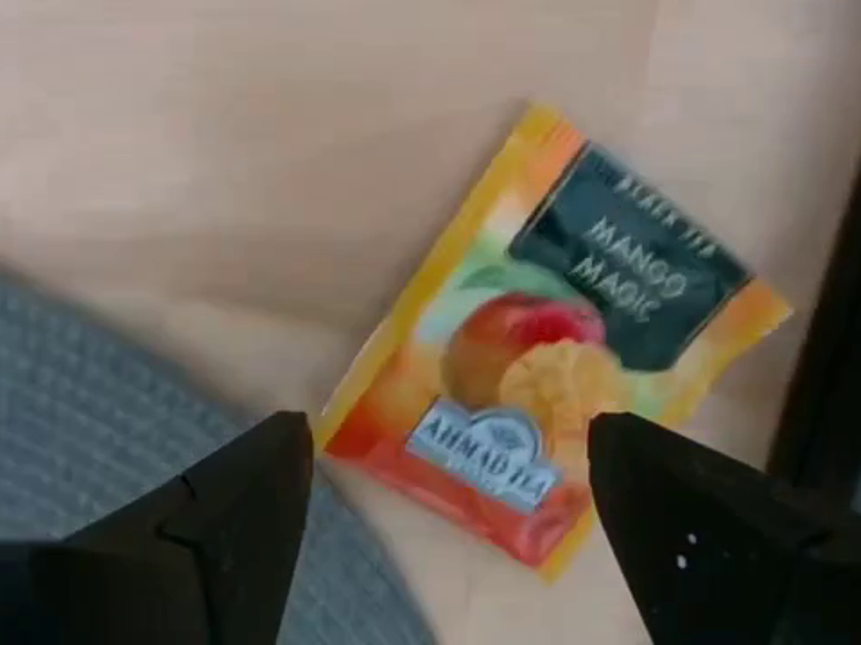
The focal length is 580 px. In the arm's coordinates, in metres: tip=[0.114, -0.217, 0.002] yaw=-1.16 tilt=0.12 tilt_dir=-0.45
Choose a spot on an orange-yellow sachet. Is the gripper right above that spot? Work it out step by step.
Orange-yellow sachet: at (556, 393)
Where the gripper would land: (445, 412)
Gap right in the image: about 0.022 m
Gap up in the image: about 0.003 m
Image right, in the arm's axes = (cos(yaw), sin(yaw)) = (cos(-1.16), sin(-1.16)) = (0.399, -0.917)
Image up, in the arm's axes = (-sin(yaw), cos(yaw)) = (0.917, 0.399)
Move = gap right * image right + gap up * image up = 0.022 * (0.399, -0.917) + 0.003 * (0.917, 0.399) = (0.012, -0.019) m
Goal = tip + move = (0.114, -0.217) + (0.012, -0.019) = (0.126, -0.236) m
Distance to move = sqrt(0.012^2 + (-0.019)^2) = 0.022 m
Lined up (within 0.02 m)? 0.022 >= 0.02, so no
